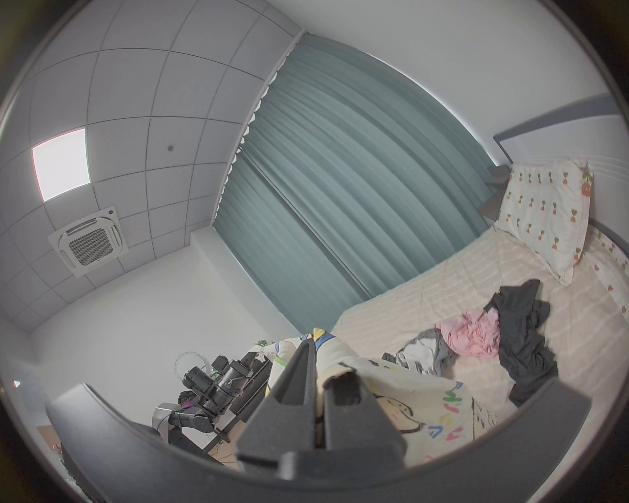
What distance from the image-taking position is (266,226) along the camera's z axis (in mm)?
2211

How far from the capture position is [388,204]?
137.9 centimetres

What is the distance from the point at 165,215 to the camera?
1.917m

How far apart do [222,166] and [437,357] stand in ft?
9.498

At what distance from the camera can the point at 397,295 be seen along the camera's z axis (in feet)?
4.054

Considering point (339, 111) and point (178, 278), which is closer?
point (339, 111)

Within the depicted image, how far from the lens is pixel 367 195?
4.730 ft

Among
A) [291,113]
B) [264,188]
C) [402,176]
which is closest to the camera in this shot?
[402,176]

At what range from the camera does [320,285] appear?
2.095 metres

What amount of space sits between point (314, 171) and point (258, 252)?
58.11 inches

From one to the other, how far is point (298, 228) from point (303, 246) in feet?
0.704

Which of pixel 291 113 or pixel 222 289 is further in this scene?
pixel 222 289

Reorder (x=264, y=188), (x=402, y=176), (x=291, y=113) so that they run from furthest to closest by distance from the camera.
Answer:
(x=264, y=188), (x=291, y=113), (x=402, y=176)

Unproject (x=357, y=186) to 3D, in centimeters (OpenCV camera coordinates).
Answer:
(39.3, -59.2, 145.6)

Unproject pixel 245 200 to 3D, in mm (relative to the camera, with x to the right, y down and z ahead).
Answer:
(-982, -727, 2268)

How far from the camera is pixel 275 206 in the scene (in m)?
2.015

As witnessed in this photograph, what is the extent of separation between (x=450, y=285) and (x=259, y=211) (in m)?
2.186

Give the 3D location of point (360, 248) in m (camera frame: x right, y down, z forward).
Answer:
(0.467, -0.028, 1.667)

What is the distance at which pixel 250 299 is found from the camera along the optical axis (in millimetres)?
2675

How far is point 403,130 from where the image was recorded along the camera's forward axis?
3.579ft

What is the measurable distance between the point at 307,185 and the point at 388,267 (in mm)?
1169

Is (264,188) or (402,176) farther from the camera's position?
(264,188)

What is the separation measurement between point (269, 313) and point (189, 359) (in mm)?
1465
